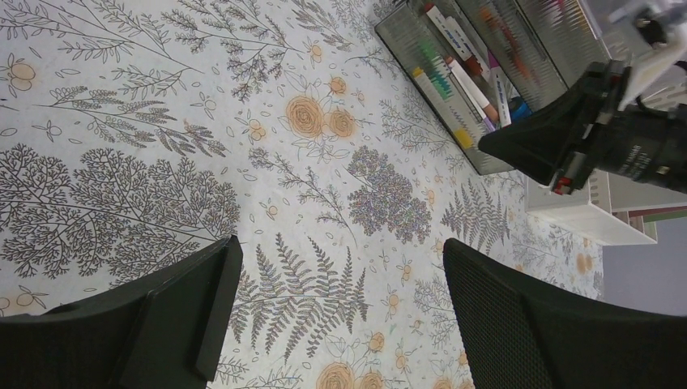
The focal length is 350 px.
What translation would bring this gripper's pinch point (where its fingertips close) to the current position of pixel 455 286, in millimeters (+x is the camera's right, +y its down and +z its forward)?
(44, 14, -19)

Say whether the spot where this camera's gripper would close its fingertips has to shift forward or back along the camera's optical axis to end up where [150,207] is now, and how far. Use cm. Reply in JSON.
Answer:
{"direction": "forward", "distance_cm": 8.2}

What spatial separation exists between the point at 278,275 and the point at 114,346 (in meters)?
0.214

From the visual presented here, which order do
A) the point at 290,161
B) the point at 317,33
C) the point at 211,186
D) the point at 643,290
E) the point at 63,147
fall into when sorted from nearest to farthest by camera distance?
the point at 63,147
the point at 211,186
the point at 290,161
the point at 317,33
the point at 643,290

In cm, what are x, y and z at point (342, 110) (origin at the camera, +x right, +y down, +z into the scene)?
(-0.3, -8.7, 34.5)

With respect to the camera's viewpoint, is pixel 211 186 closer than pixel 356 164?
Yes

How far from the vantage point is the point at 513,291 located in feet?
0.285

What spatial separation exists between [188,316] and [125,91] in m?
0.198

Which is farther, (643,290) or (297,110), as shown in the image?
(643,290)

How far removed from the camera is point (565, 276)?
1.962 feet

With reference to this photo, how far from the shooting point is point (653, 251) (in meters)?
0.709

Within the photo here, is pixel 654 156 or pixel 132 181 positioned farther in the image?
pixel 654 156

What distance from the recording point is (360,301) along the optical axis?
1.068ft

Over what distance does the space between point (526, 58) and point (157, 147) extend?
1.359 ft

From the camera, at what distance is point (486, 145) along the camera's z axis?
357 millimetres

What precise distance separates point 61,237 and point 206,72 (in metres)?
0.150

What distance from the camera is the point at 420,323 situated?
0.368 meters

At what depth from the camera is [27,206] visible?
195 mm

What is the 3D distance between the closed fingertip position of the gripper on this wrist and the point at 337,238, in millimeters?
171

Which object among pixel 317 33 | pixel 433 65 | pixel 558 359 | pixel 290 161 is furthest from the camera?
pixel 433 65

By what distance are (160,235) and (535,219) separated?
54.0 centimetres

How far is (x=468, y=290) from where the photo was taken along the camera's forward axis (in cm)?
11.7

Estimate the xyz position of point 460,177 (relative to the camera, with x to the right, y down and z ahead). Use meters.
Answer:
(0.149, -0.026, 0.450)

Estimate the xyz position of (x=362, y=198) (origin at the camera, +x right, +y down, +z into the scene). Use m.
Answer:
(0.017, 0.001, 0.344)

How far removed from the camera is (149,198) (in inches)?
9.13

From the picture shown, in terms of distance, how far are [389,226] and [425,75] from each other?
0.185 metres

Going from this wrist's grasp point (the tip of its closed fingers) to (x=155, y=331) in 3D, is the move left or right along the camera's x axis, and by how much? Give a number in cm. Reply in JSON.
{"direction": "left", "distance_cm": 4.3}
